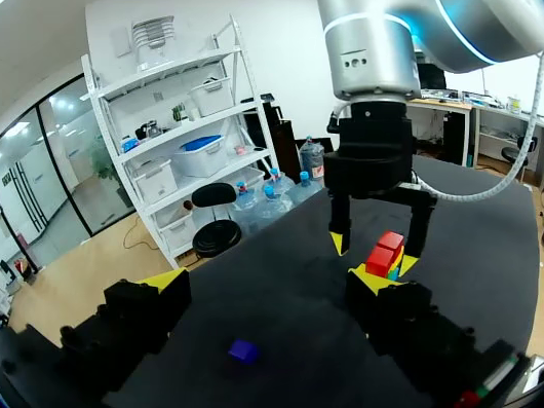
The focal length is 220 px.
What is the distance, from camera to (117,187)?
2475 mm

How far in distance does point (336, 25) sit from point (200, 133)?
1829 millimetres

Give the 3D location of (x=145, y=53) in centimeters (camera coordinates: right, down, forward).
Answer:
(-84.1, -98.5, 99.1)

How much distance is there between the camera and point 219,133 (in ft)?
6.194

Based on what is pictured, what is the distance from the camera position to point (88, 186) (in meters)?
2.187

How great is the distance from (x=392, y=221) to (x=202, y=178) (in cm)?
132.6

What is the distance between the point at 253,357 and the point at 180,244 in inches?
57.18

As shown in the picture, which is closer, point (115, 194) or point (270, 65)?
point (270, 65)

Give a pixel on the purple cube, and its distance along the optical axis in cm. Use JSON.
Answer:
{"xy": [243, 351], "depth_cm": 26.3}

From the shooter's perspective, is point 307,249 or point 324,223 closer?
point 307,249

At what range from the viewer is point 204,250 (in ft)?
3.830

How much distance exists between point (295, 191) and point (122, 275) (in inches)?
68.89

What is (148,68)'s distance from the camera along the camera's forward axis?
101.0 cm

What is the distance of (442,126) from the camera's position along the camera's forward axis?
6.992ft

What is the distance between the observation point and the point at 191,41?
1400mm

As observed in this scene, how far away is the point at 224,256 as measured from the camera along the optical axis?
0.502 meters

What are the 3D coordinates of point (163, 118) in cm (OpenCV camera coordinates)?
(-91.5, -71.2, 156.0)

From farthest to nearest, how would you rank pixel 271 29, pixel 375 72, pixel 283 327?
1. pixel 271 29
2. pixel 283 327
3. pixel 375 72
